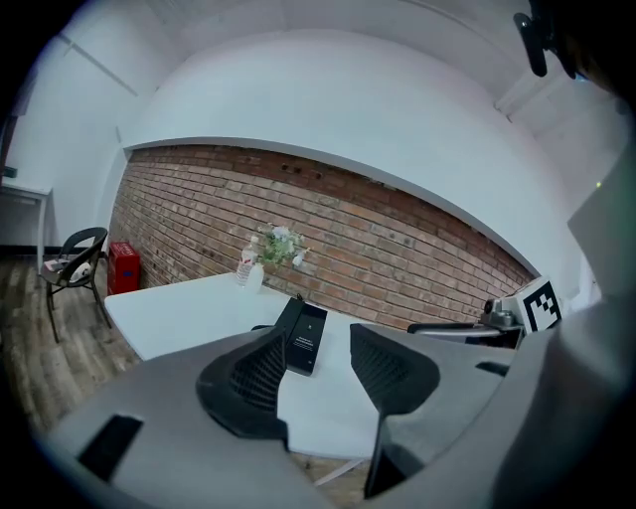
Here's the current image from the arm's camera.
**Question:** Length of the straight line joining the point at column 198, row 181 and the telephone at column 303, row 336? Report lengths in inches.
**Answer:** I get 43.8 in.

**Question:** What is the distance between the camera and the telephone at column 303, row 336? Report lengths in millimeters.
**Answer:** 335 mm or so.

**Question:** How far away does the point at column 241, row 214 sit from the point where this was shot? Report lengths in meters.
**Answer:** I'd estimate 0.755 m.

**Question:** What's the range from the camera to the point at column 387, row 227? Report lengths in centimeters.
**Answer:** Roughly 70.8 cm.

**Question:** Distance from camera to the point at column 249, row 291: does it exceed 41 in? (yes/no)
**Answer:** no

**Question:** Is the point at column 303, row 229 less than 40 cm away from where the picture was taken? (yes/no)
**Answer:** no

